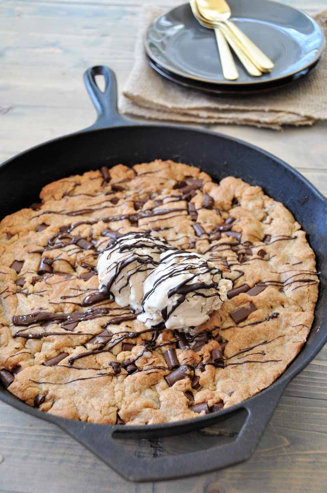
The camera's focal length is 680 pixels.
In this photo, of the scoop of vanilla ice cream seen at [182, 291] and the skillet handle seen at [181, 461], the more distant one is the scoop of vanilla ice cream.
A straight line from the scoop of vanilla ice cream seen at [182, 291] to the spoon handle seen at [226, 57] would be 37 cm long.
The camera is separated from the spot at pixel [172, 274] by 52 cm.
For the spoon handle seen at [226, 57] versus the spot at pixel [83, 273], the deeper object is the spoon handle seen at [226, 57].
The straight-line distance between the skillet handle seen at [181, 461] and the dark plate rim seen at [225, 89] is 46 cm.
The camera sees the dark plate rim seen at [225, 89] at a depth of 76 cm.
